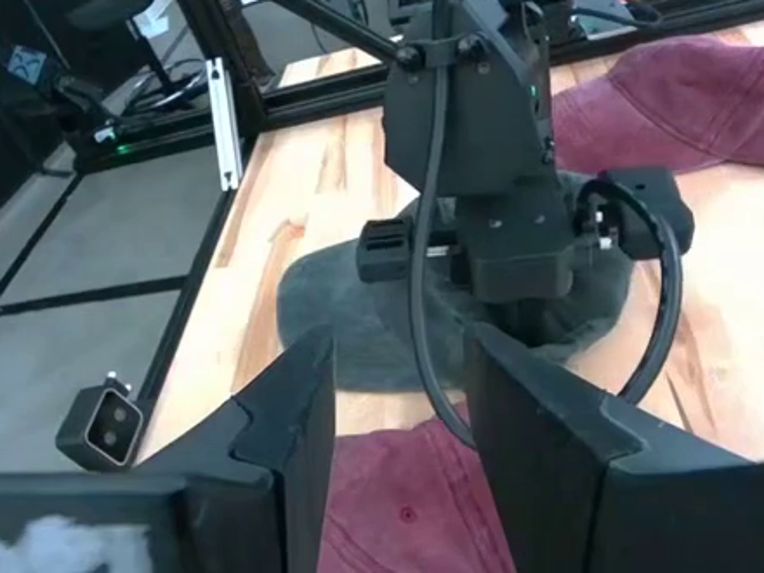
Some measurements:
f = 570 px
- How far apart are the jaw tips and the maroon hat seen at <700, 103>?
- roughly 16.9in
